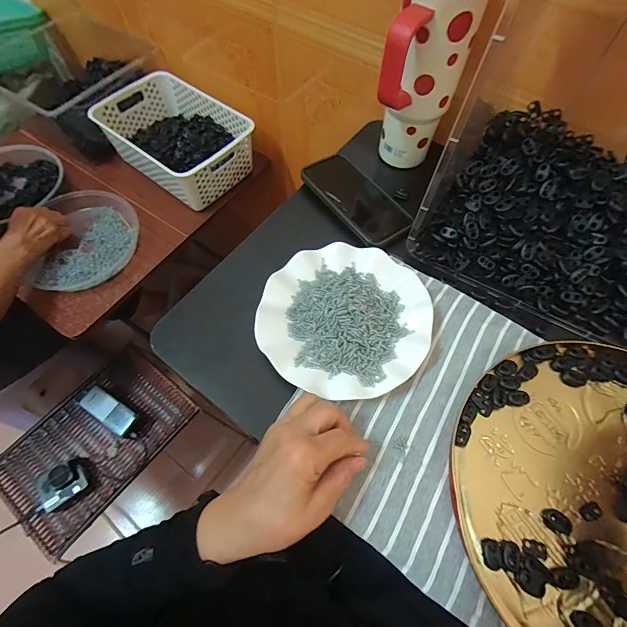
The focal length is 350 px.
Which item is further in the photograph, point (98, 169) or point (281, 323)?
point (98, 169)

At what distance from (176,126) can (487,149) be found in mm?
657

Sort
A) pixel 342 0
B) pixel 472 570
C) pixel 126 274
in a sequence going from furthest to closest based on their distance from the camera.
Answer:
pixel 126 274 → pixel 342 0 → pixel 472 570

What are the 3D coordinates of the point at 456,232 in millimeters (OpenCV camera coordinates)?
(169, -96, 409)

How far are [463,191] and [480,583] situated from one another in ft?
1.279

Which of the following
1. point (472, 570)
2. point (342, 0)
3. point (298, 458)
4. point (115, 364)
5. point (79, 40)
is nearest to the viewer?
point (298, 458)

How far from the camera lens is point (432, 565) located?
293mm

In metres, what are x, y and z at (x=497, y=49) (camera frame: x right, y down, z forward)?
(0.210, -0.301, 0.394)

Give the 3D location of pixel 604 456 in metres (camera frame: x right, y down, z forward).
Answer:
(0.278, 0.137, 0.330)

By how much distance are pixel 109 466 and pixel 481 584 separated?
731mm

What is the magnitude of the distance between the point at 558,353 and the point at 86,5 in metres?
1.249

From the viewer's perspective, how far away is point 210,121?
78.3 cm

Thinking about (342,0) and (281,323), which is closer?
(281,323)

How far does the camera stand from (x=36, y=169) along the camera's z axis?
78.0 centimetres

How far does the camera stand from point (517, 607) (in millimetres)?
277

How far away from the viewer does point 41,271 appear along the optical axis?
671 mm

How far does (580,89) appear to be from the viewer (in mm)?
392

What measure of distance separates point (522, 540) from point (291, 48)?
0.738 m

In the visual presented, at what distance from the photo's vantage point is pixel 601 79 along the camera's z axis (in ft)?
1.239

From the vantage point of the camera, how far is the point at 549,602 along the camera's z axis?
27.9 cm

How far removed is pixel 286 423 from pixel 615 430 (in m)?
0.324

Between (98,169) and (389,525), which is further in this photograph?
(98,169)

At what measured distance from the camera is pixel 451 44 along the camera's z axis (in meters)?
0.363
